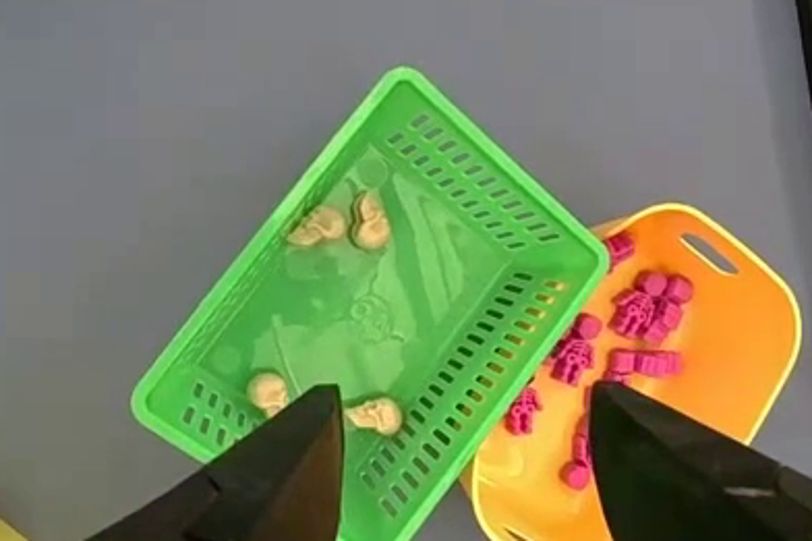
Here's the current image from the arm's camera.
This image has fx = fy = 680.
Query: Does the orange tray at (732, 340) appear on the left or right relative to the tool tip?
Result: Right
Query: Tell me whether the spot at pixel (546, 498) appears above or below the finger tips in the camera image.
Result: Below
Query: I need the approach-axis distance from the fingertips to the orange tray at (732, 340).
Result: 19.1 cm
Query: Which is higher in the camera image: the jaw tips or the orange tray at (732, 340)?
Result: The orange tray at (732, 340)
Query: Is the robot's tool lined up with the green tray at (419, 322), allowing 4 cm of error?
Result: No
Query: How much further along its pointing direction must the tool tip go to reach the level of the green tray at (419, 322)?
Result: 18.4 cm
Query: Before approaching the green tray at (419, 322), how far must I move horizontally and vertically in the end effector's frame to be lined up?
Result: 0.2 cm to the left / 5.4 cm down
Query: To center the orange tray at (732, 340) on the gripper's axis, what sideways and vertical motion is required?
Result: 14.2 cm to the right / 6.6 cm down
